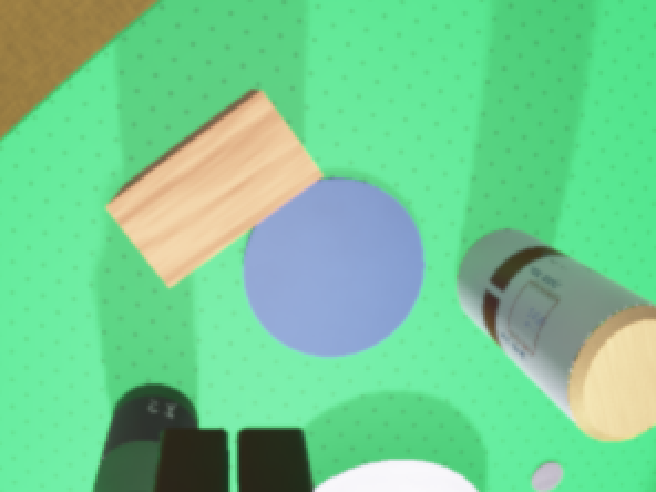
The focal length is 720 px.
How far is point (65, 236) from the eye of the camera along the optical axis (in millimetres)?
328

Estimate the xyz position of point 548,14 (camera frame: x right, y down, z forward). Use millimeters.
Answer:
(114, -116, 341)

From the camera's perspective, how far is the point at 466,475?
1.297 feet

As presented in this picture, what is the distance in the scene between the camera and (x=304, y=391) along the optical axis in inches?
14.42

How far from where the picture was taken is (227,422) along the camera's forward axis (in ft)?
1.193

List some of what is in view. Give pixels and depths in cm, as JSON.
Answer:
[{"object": "block", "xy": [213, 187], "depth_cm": 27.4}, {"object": "can", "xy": [575, 333], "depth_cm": 24.5}, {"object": "coaster", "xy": [333, 269], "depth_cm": 34.9}, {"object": "bottle", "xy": [134, 464], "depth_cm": 27.9}, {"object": "coin", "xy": [546, 477], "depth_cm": 40.3}]

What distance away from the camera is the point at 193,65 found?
12.59 inches

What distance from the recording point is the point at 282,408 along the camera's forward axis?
1.203 ft

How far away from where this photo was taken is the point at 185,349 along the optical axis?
1.151 feet

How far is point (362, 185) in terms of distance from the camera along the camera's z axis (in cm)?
34.2
